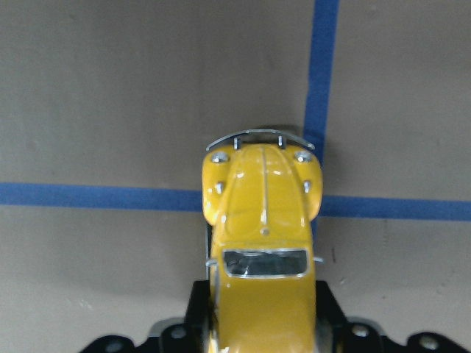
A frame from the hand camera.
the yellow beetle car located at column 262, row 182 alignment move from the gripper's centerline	0.3 centimetres left, 5.9 centimetres up
